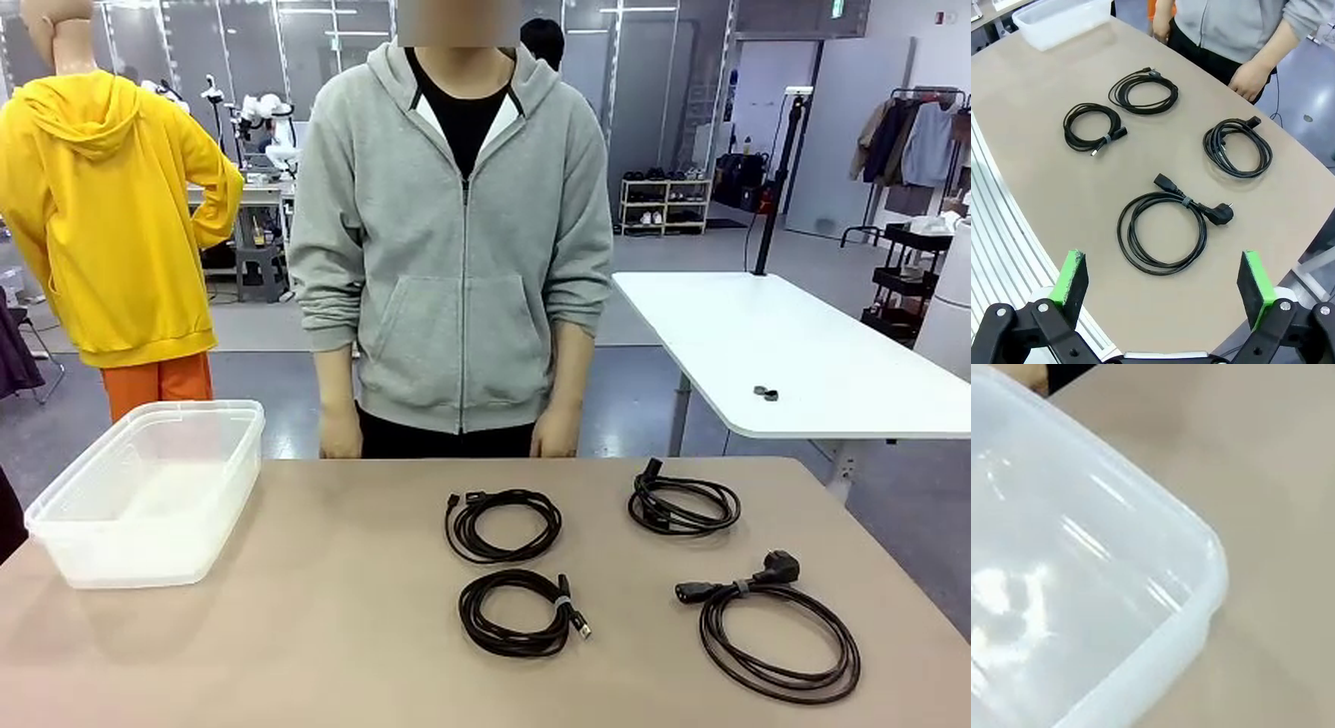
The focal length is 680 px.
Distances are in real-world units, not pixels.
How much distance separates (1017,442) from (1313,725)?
0.333 metres

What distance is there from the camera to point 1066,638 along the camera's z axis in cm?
52.4

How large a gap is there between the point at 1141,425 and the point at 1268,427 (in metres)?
0.119

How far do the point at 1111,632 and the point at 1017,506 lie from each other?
0.159 metres

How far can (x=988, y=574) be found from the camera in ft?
1.859

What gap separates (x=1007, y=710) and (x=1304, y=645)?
22.9cm

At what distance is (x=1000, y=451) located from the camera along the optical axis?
0.621 m

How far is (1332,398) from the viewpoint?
636 mm

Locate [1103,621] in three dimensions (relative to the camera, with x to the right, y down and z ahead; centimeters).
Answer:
(-3.8, 5.8, 52.8)

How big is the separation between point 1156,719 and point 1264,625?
0.110 meters

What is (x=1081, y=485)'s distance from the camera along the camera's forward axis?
1.736ft

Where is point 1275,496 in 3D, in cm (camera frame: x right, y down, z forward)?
(10.4, -4.3, 58.1)

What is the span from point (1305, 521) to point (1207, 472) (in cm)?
10.0

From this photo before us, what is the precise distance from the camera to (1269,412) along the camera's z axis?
0.636m

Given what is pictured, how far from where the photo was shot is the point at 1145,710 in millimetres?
489

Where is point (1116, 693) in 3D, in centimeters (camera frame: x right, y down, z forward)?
(-2.1, 8.4, 38.6)

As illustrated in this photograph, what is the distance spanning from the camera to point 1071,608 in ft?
1.767

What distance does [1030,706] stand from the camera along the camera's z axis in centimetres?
49.5
